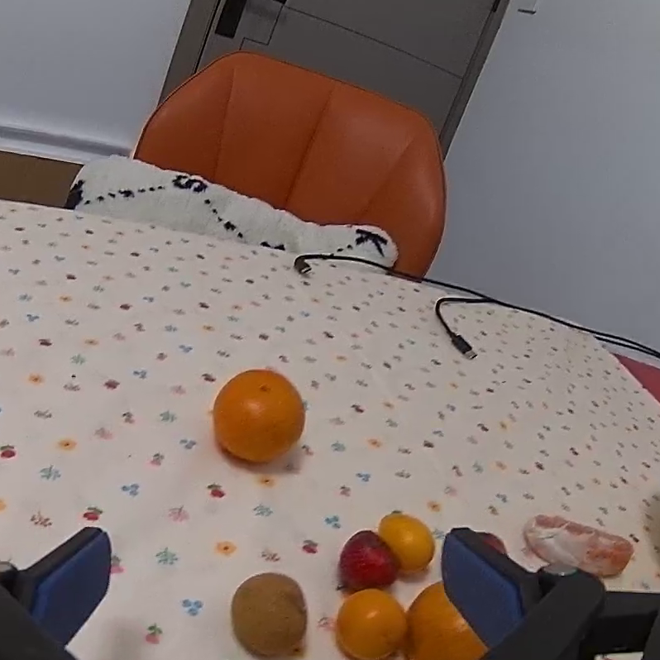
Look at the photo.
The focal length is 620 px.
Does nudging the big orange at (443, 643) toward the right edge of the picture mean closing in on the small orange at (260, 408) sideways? no
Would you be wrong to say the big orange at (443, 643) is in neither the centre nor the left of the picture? no
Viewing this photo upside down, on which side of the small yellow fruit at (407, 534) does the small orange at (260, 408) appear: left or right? right
